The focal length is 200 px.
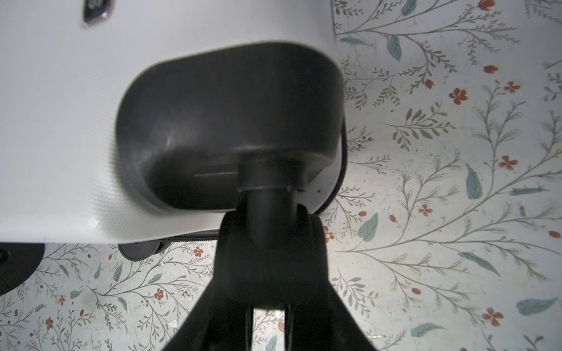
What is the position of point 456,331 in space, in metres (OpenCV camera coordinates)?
(0.182, 0.147, 0.192)

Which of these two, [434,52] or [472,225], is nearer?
[472,225]

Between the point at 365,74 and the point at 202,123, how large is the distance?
26.1 centimetres

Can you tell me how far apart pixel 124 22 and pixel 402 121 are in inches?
10.33

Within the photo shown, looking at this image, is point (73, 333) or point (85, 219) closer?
point (85, 219)

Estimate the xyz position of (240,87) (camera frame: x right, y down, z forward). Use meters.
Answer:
(-0.008, -0.022, 0.055)

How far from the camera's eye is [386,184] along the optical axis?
0.227m

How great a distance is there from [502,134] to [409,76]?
10.6cm

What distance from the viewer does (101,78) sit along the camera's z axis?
68 millimetres

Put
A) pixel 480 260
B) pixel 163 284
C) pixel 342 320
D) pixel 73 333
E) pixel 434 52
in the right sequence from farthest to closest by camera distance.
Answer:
1. pixel 73 333
2. pixel 163 284
3. pixel 434 52
4. pixel 480 260
5. pixel 342 320

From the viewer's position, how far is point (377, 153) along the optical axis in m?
0.234

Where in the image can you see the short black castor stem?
(267, 188)

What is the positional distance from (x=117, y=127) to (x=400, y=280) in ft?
0.884

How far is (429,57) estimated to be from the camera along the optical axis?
232 mm

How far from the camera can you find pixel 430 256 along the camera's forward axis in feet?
0.677

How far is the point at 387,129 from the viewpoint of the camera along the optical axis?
9.22 inches

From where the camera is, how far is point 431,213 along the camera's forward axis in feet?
0.692

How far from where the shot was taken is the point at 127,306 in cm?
30.6
